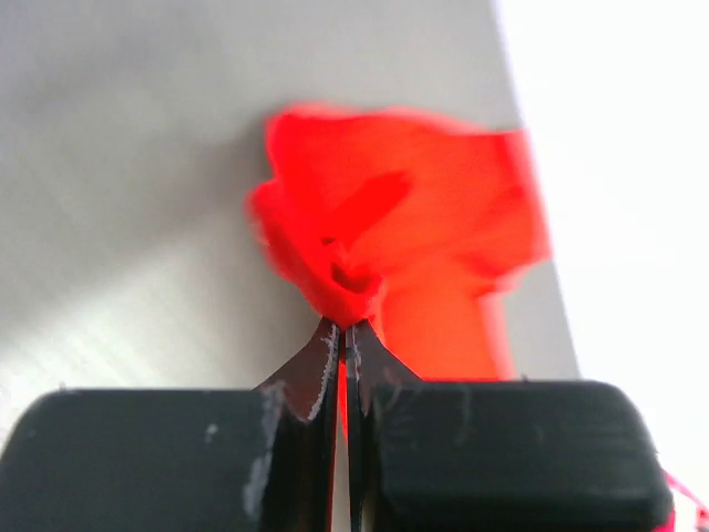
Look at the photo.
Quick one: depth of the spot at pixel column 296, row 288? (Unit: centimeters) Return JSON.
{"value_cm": 35.1}

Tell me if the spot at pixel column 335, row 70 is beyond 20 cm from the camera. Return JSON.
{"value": true}

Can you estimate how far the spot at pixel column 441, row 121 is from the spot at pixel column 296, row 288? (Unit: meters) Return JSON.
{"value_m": 0.222}

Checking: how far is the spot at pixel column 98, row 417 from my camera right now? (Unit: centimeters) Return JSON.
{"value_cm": 3.2}

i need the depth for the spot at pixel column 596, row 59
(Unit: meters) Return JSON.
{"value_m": 0.419}

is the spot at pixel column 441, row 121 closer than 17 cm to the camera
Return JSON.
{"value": false}

